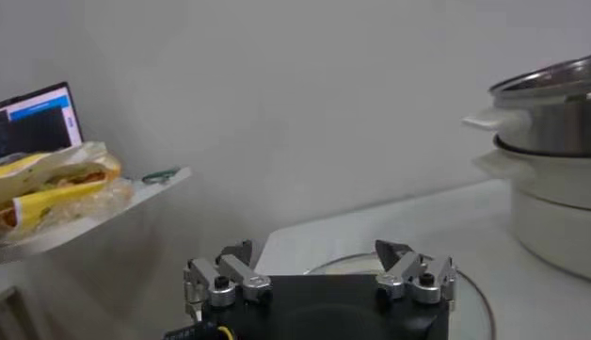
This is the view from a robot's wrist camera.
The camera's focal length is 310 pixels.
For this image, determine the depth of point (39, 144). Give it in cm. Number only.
72.0
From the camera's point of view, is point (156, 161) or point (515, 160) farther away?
point (156, 161)
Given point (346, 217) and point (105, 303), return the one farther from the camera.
point (105, 303)
